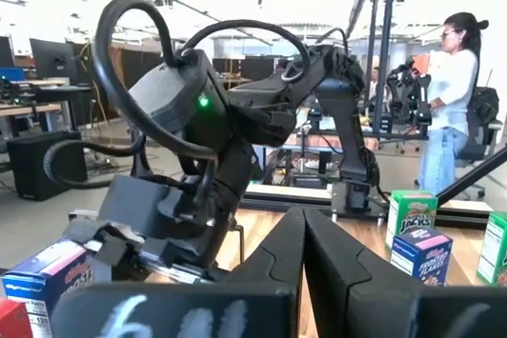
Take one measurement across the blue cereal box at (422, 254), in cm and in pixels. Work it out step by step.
Real size ≈ 8.0 cm
Opposite edges: (391, 248), (448, 260)
Size in the image = sqrt((448 - 391)^2 + (260 - 248)^2) = 58 px
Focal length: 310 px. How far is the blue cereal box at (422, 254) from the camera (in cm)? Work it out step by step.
Distance = focal length * real size / size in the image = 310 * 8.0 / 58 = 42.8 cm
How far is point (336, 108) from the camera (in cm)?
55.4
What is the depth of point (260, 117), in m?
0.27
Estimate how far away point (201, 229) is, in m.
0.23
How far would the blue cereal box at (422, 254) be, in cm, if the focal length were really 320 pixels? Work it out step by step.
Distance = focal length * real size / size in the image = 320 * 8.0 / 58 = 44.1 cm
